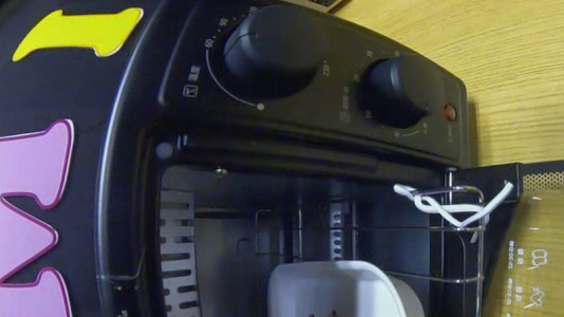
Operator: pixel (457,69) or the black toaster oven seen at (324,79) nearer to camera
Reply in plain English.
Robot: The black toaster oven seen at (324,79), by the look of it.
Operator: Estimate the true distance between pixel (524,107) and the black toaster oven seen at (324,79). Reply in plain English.
Robot: Around 0.126 m.
Operator: I'd like to know how much farther pixel (524,107) is than pixel (145,309) from where the camera is. Reply in plain English.
Robot: Something like 0.064 m.
Operator: Need to know how much deeper pixel (382,12) is than pixel (168,89). Reply in plain English.
Robot: Pixel (382,12) is 0.240 m farther back.
Operator: Check whether the distance from the camera to pixel (391,133) is below 0.2 m.
Robot: Yes.
